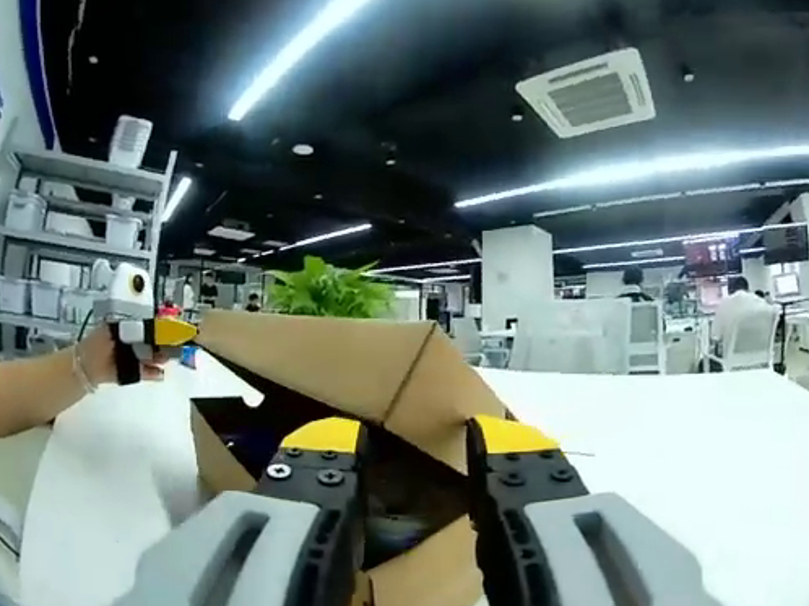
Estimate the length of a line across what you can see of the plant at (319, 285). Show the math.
True size ≈ 31.4 cm
Endpoints: (276, 283), (391, 290)
Apparent size = √((391 - 276)² + (290 - 283)²) = 115 px
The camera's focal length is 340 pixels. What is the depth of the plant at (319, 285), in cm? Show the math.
Depth = focal length · true size / apparent size = 340 · 31.4 / 115 = 92.8 cm
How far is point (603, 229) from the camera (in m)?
4.58
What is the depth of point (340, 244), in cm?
530.2
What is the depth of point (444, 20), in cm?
174.7
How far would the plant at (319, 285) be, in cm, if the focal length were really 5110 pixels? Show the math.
Depth = focal length · true size / apparent size = 5110 · 31.4 / 115 = 1395.3 cm
